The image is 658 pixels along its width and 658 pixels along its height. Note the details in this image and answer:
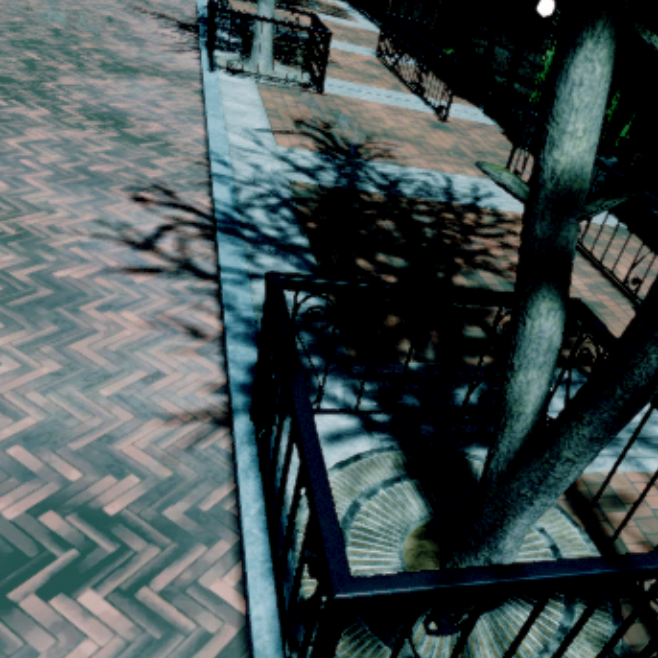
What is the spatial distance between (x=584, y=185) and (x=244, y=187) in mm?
5459

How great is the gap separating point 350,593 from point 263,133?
27.1ft

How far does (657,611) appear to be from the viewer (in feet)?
10.3

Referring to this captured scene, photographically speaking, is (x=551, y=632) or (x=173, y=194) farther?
(x=173, y=194)

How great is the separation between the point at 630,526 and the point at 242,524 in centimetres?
245

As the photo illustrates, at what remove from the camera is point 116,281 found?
537 centimetres

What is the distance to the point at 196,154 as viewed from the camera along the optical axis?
8.33m

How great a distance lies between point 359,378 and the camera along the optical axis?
14.8 ft

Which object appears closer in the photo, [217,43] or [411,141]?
[411,141]

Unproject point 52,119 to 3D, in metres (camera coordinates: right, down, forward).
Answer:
(-3.34, -2.53, 8.35)

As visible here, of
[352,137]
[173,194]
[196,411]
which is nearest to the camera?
[196,411]

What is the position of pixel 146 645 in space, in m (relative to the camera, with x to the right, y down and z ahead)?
(-0.81, 1.44, 2.75)

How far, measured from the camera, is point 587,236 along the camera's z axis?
831 centimetres

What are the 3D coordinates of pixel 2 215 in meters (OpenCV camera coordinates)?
(-2.85, -0.96, 5.97)

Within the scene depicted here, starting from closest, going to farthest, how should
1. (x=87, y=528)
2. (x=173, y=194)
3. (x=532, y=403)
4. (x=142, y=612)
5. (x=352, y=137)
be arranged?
(x=532, y=403)
(x=142, y=612)
(x=87, y=528)
(x=173, y=194)
(x=352, y=137)

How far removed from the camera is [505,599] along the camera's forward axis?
3.03m

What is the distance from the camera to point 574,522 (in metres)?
3.58

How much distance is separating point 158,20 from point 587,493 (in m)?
15.1

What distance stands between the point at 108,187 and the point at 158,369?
3.23 m

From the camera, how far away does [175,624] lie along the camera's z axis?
2856 mm

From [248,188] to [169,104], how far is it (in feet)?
11.5

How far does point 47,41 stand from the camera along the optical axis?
11.6 m

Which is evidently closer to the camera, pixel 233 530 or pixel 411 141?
pixel 233 530
